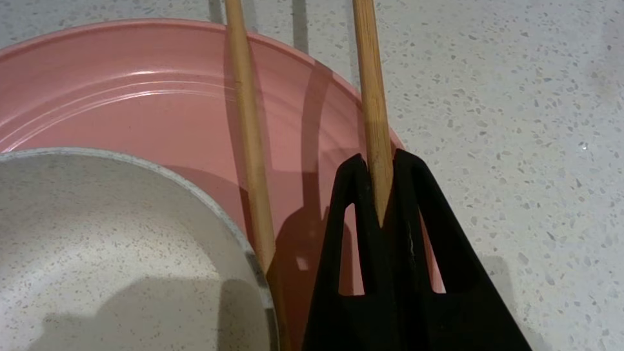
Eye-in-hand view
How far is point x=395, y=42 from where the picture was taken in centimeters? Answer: The depth of point x=395, y=42 is 22.0 cm.
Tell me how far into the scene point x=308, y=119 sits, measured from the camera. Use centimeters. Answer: The z-distance from the camera to point x=308, y=119 is 17.9 cm.
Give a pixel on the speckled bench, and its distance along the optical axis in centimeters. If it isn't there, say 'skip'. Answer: x=549, y=144, 19.9 cm
